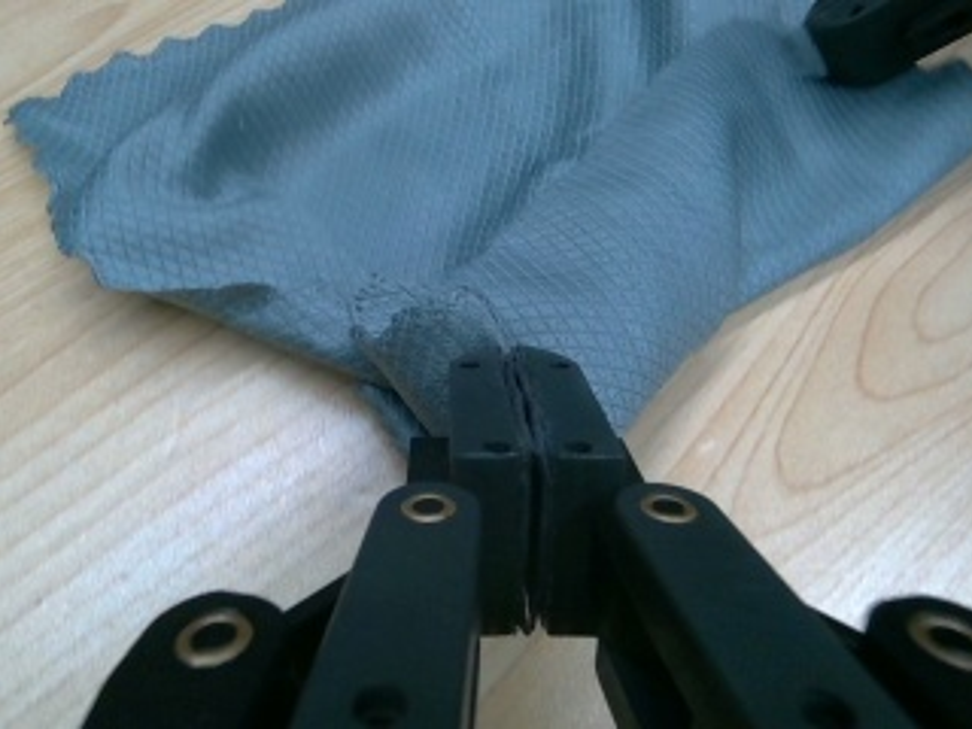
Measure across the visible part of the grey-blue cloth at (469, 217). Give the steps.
True size ~ 19.6 cm
Endpoints: (53, 217), (888, 217)
Apparent size = 888 - 53 = 835 px
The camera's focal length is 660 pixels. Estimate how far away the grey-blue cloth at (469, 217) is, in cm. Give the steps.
Depth = focal length * true size / apparent size = 660 * 19.6 / 835 = 15.5 cm
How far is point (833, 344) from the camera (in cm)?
14.3
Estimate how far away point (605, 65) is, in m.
0.184
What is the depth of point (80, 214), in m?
0.133
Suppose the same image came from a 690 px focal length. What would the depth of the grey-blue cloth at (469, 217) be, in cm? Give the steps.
Depth = focal length * true size / apparent size = 690 * 19.6 / 835 = 16.2 cm
